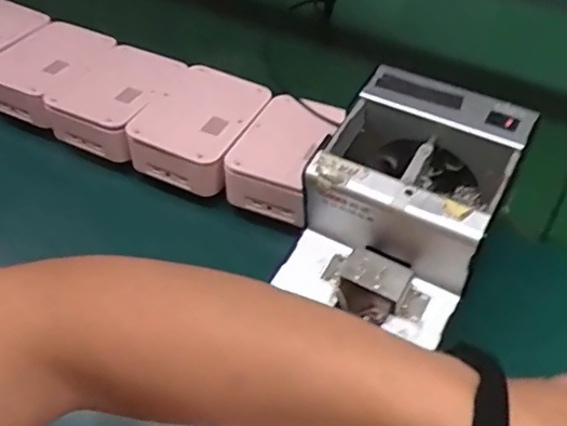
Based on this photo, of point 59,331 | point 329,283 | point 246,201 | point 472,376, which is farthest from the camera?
point 246,201

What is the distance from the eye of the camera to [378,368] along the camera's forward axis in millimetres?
298

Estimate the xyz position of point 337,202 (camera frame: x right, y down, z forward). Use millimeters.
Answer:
(37, -7, 411)

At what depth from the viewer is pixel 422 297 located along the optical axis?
42.0 centimetres

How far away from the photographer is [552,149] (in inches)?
24.06

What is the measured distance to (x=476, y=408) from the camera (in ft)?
0.998

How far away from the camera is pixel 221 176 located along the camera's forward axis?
55.0 centimetres

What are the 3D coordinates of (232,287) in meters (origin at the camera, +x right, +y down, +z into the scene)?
(-0.027, 0.039, 0.321)

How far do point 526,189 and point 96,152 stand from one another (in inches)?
16.66

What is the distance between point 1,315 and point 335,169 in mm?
223

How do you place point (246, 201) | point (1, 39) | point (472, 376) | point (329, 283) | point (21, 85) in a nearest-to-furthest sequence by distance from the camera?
point (472, 376) → point (329, 283) → point (246, 201) → point (21, 85) → point (1, 39)

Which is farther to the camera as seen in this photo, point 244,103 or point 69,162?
point 69,162

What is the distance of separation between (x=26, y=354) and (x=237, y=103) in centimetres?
35.7

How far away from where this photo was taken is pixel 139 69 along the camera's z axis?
0.629 m

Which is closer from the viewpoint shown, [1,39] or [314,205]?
[314,205]

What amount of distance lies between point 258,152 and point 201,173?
0.183ft

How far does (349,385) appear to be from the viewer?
0.292 meters

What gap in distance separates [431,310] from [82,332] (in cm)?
23.6

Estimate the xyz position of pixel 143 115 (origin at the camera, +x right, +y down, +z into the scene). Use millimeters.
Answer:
(-135, -94, 581)

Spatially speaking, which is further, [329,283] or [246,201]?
[246,201]

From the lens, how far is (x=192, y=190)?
57.6cm

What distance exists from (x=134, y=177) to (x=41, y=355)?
0.353m

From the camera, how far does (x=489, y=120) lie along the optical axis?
425 millimetres
